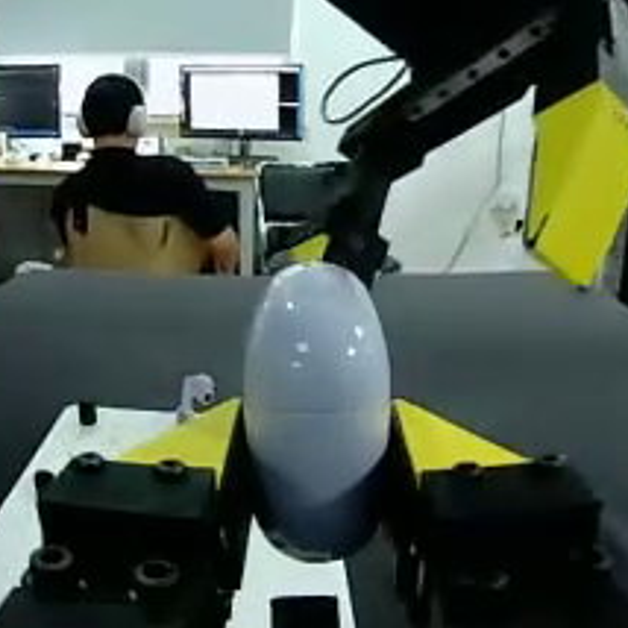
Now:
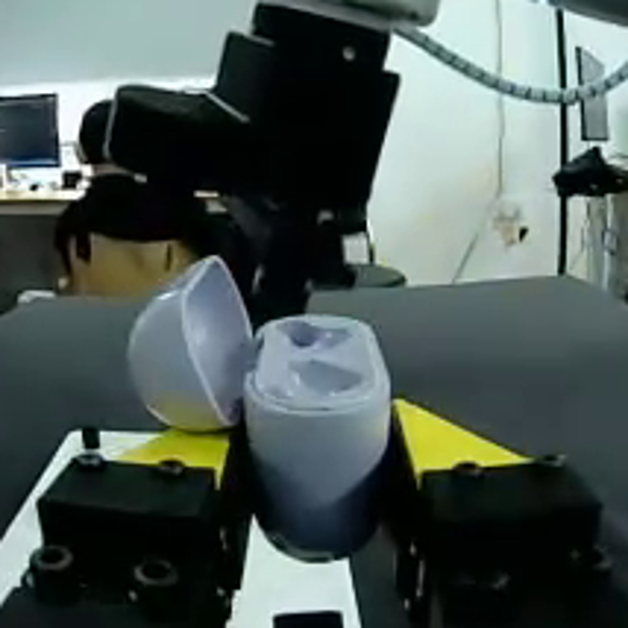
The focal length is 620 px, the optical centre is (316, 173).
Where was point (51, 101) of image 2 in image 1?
[54, 71]
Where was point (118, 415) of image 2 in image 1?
[116, 391]
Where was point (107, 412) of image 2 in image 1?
[104, 388]
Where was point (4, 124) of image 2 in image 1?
[5, 93]
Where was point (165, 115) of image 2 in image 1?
moved
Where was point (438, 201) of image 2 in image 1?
[434, 188]
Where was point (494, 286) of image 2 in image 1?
[489, 278]
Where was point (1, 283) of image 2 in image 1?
out of view
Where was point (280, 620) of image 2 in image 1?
[276, 603]
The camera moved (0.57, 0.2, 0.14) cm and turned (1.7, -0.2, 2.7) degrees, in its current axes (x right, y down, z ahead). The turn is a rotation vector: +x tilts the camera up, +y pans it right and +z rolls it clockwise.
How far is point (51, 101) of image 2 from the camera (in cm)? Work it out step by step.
Match in image 1: (54, 71)
Lens distortion: too large to triangulate
Estimated depth ≈ 253.1 cm
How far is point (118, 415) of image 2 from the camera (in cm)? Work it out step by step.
Match in image 1: (116, 391)
Lens distortion: too large to triangulate
Estimated depth ≈ 38.6 cm
